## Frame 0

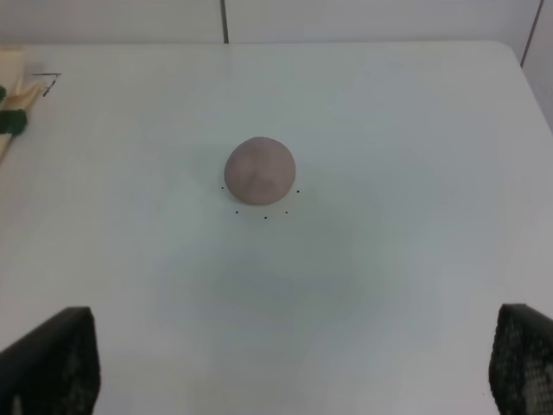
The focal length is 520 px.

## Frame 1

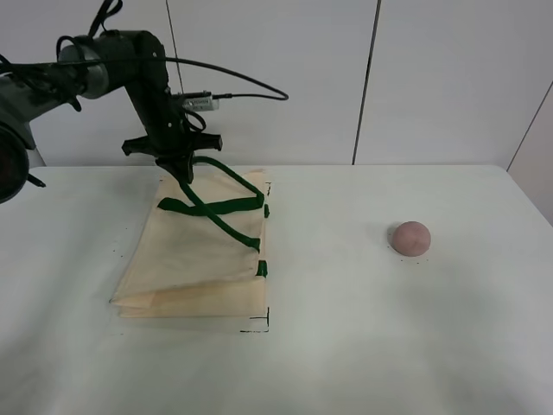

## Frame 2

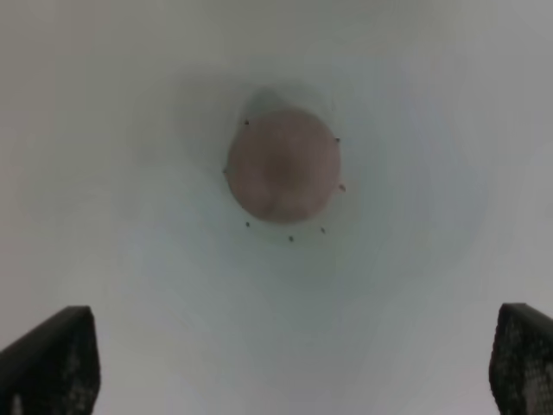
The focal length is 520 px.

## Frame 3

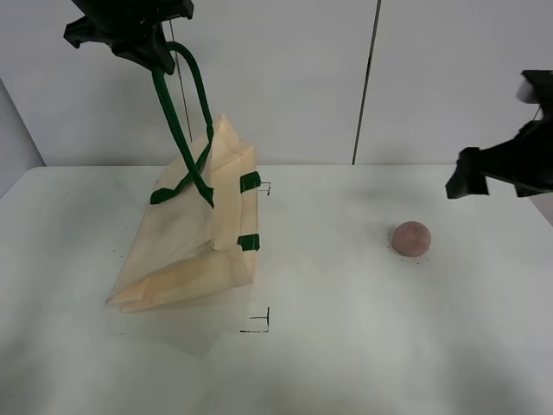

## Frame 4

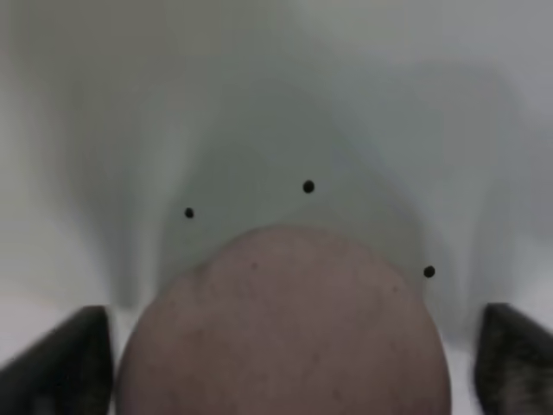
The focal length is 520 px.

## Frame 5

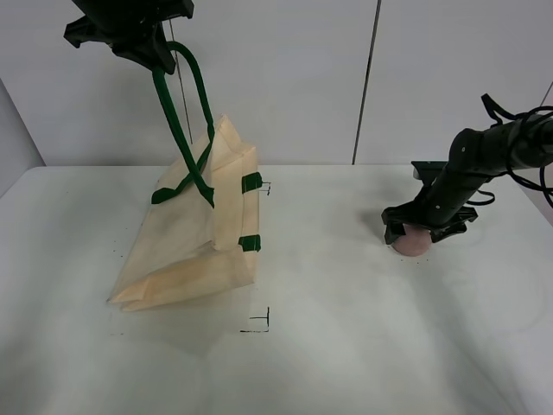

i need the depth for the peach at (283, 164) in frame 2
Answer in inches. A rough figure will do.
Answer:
The camera is 12 inches from the peach at (283, 164) in frame 2.
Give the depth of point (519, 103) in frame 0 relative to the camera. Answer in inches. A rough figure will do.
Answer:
The camera is 24 inches from point (519, 103) in frame 0.
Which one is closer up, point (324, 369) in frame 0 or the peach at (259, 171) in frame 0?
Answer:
Going with point (324, 369) in frame 0.
